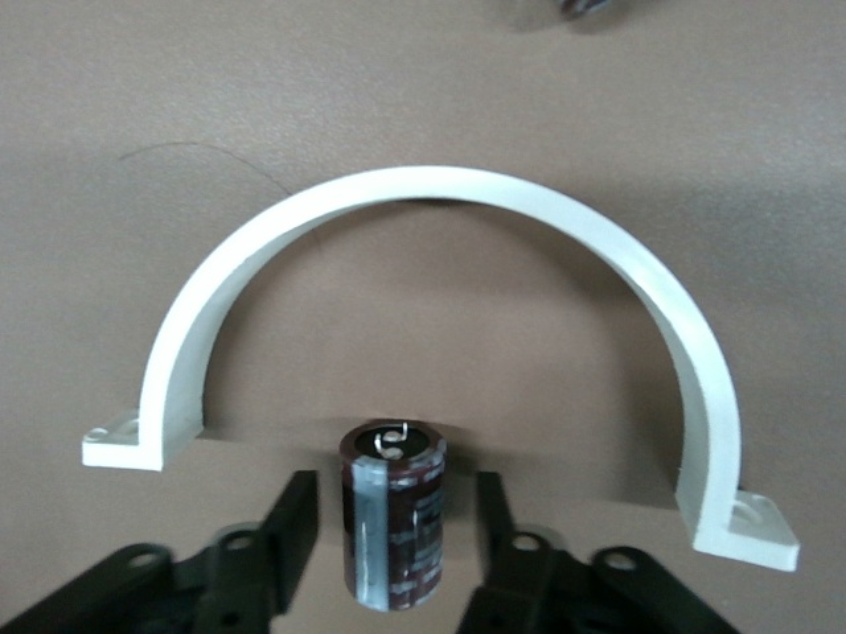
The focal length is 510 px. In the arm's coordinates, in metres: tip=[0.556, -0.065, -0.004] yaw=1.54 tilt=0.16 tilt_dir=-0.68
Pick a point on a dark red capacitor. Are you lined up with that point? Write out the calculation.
Dark red capacitor: at (393, 518)
Where the gripper would land: (395, 516)
Gap right in the image ≈ 0.005 m
Gap up in the image ≈ 0.016 m
Image right, in the arm's axes = (cos(yaw), sin(yaw)) = (cos(1.54), sin(1.54)) = (0.031, 1.000)
Image up, in the arm's axes = (-sin(yaw), cos(yaw)) = (-1.000, 0.031)
Move = gap right * image right + gap up * image up = 0.005 * (0.031, 1.000) + 0.016 * (-1.000, 0.031) = (-0.016, 0.005) m
Target = tip + move = (0.556, -0.065) + (-0.016, 0.005) = (0.540, -0.060) m
Distance to move = sqrt((-0.016)^2 + 0.005^2) = 0.017 m
Lined up (within 0.02 m)? 0.017 < 0.02, so yes
